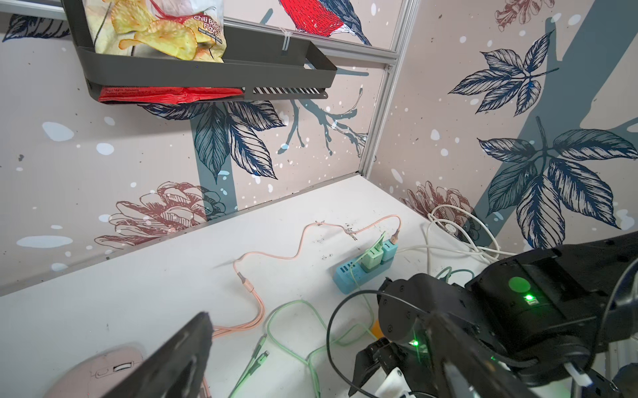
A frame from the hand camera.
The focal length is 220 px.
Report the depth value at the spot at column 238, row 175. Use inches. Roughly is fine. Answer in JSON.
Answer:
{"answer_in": 25}
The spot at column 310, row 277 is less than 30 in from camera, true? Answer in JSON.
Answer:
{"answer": true}
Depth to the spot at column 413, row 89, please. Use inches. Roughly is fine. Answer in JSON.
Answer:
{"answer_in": 30}
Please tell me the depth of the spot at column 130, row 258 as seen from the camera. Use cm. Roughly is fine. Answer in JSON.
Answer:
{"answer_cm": 47}
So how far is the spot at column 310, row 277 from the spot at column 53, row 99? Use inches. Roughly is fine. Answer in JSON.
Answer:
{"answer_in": 21}
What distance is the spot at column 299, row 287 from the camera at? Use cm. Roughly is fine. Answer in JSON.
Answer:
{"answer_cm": 48}
